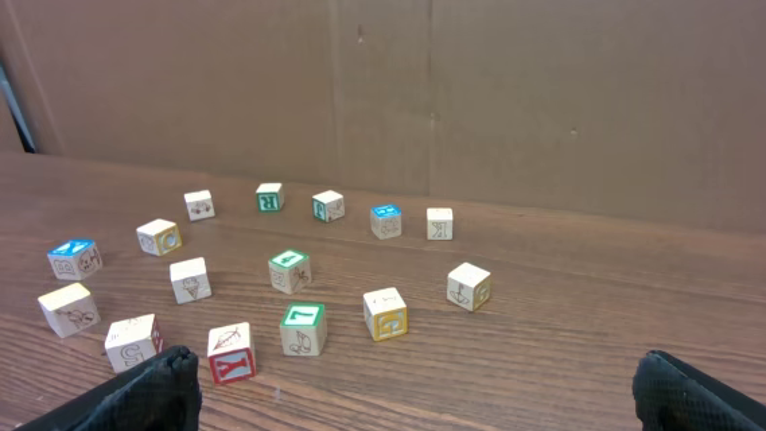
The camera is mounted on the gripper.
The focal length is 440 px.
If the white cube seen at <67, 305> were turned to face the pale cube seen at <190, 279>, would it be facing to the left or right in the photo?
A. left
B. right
B

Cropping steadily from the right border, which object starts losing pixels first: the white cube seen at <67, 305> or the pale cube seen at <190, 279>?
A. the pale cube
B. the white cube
A

